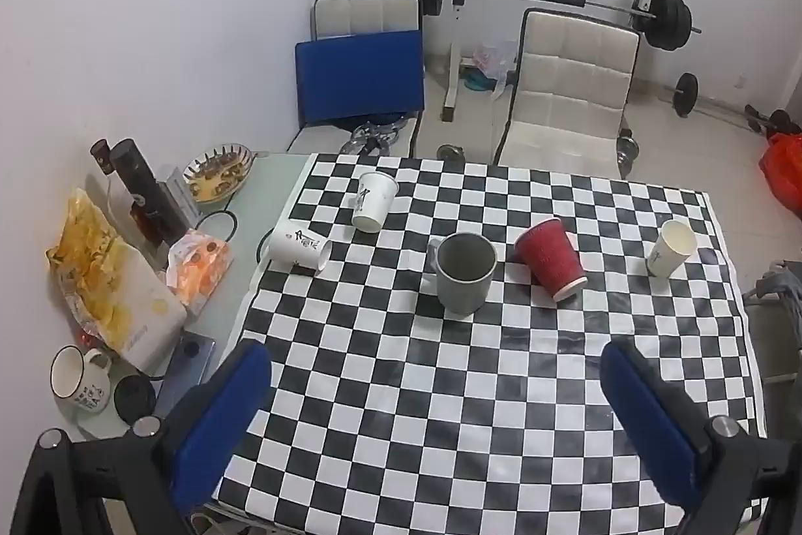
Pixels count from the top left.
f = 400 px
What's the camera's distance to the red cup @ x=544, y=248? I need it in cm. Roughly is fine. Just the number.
59

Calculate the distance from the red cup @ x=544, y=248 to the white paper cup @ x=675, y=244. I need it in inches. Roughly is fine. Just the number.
9

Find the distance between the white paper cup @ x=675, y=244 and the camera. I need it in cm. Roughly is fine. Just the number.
57

